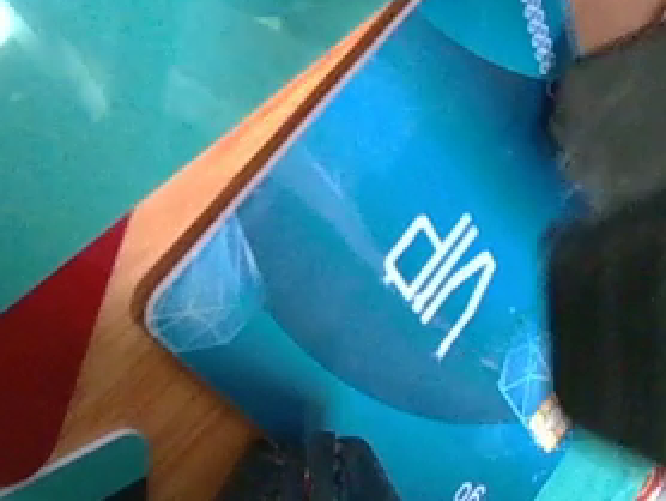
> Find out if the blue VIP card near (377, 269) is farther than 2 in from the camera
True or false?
true
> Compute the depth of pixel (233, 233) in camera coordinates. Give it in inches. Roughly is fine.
3 in
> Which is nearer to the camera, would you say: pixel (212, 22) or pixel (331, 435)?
pixel (212, 22)
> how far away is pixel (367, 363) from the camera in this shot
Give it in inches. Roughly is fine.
4 in
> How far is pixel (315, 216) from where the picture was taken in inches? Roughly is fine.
3 in
